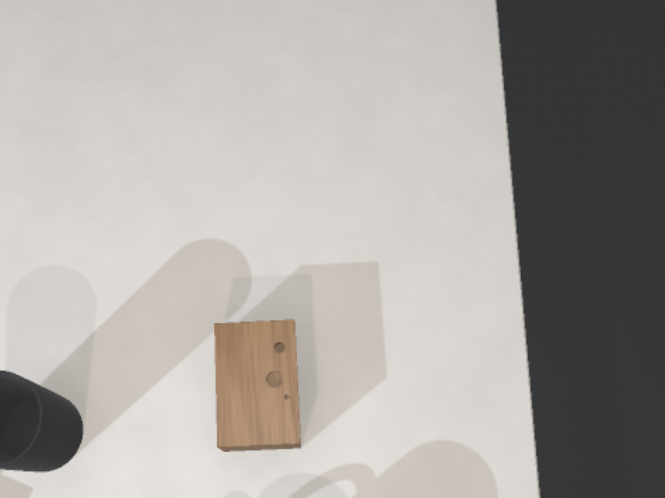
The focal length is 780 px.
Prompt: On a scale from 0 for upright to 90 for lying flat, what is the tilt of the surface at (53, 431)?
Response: 1 degree

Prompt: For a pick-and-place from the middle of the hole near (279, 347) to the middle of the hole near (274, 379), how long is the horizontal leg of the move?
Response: 0.03 meters

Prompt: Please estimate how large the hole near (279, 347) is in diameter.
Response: 0.01 meters

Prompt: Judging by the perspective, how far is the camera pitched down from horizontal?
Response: 72 degrees

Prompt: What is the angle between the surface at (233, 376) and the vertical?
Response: 90 degrees

